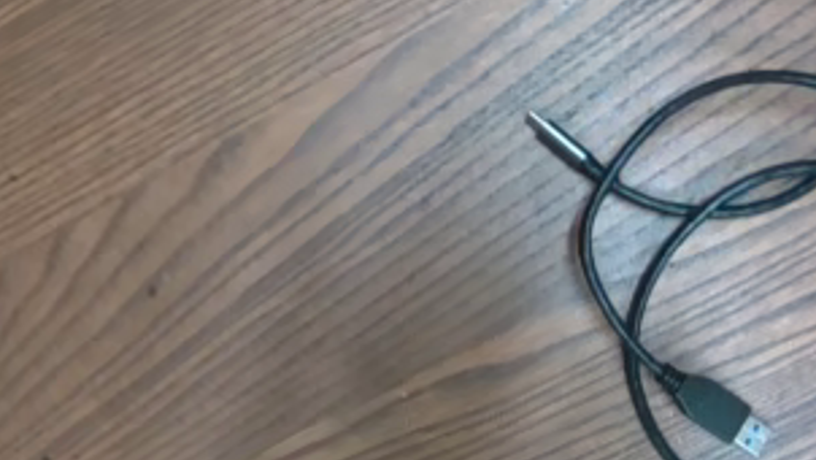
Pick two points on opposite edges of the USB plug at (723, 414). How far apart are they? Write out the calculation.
Physical size ≈ 4.4 cm
Endpoints: (662, 373), (765, 442)
Apparent size = √((765 - 662)² + (442 - 373)²) = 124 px
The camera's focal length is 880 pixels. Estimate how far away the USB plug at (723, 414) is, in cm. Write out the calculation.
Depth = focal length × physical size / apparent size = 880 × 4.4 / 124 = 31.2 cm
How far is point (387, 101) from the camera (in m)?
0.35
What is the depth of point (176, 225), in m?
0.36
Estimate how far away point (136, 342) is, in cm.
36.1
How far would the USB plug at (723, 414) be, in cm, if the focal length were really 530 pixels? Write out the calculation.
Depth = focal length × physical size / apparent size = 530 × 4.4 / 124 = 18.8 cm
